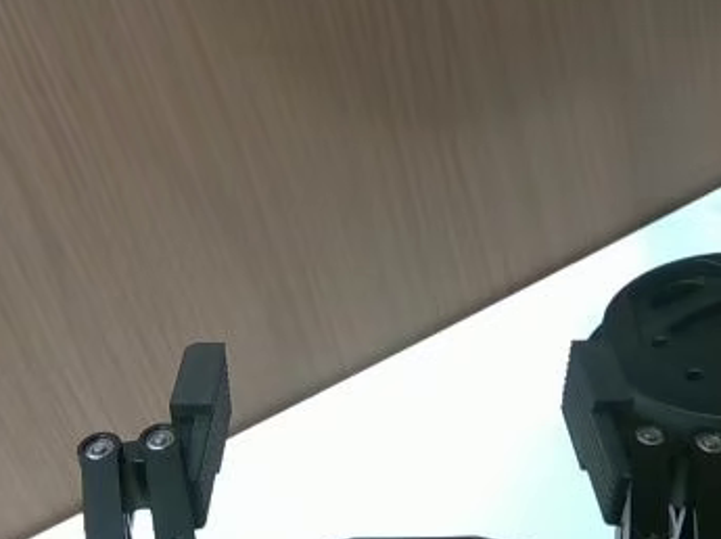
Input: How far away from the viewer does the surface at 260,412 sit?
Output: That's 43.3 cm.
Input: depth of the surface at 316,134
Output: That's 38.8 cm.
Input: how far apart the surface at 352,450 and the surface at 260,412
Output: approx 6.2 cm
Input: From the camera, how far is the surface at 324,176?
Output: Looks like 39.9 cm.
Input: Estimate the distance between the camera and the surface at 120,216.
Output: I'd say 36.4 cm.
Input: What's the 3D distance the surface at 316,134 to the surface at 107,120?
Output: Around 9.6 cm, point to point.
